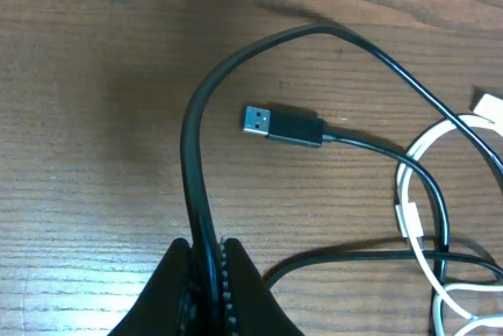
The gripper tips — how far from the black USB plug?
10.3 centimeters
